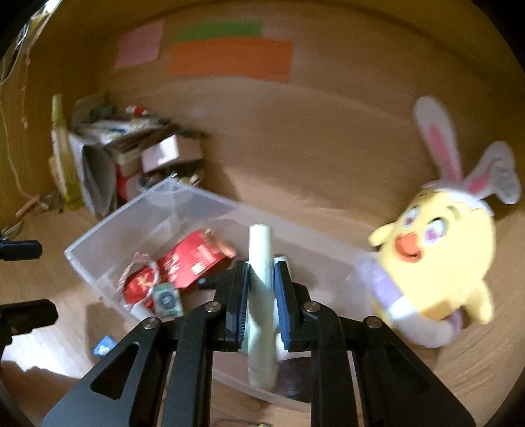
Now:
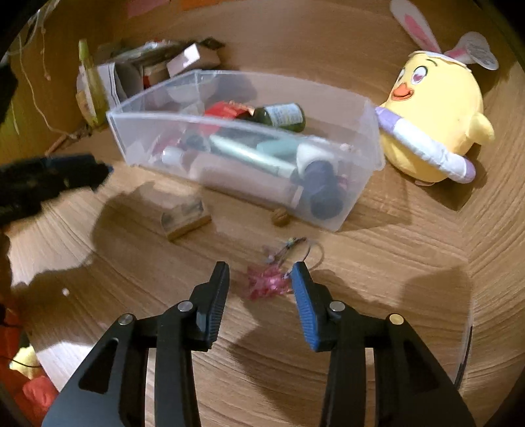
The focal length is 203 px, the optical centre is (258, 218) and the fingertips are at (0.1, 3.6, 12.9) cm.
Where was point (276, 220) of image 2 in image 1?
[249, 405]
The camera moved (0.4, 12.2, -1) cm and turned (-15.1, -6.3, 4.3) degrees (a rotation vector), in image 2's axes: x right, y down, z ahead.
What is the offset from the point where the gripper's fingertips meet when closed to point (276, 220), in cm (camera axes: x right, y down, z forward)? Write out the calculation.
Same point in image 1: (249, 405)
Lens distortion: too large to triangulate
Estimated depth: about 16.1 cm
Right of the camera = (x - centre x) * depth / focal length = (276 - 258) * 16.1 / 203 = 1.4 cm
Down from the camera = (y - centre y) * depth / focal length = (220 - 218) * 16.1 / 203 = 0.2 cm
Offset = (right, down, depth) - fingertips = (1.4, 0.2, 16.1) - (0.1, 3.6, 12.9) = (1.3, -3.4, 3.2) cm
Is that point where the fingertips would close? no
